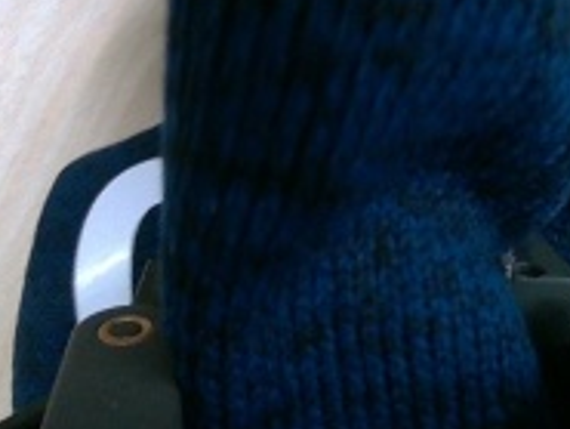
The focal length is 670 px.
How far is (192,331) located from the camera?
69mm

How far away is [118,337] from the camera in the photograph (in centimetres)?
7.7

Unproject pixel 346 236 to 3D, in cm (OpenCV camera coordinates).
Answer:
(0.6, 0.2, 6.7)

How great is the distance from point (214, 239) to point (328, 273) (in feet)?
0.039

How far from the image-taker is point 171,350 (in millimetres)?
71

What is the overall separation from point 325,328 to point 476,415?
1.8 cm

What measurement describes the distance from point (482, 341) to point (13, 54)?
0.410 feet

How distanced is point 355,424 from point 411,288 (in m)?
0.015

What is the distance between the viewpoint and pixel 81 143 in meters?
0.151

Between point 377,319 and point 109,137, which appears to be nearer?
point 377,319

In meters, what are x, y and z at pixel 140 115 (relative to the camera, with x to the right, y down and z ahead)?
(-0.034, -0.023, 0.155)

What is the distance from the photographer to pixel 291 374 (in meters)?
0.069

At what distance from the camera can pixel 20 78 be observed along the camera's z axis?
0.149 metres

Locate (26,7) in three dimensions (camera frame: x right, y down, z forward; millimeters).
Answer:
(-60, -48, 152)

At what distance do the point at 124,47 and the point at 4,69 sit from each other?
27 millimetres

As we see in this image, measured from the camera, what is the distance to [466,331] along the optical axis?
6.9 centimetres

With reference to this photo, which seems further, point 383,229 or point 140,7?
point 140,7

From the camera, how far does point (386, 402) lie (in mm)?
68

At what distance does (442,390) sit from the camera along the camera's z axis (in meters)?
0.069

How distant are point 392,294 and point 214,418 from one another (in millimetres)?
22
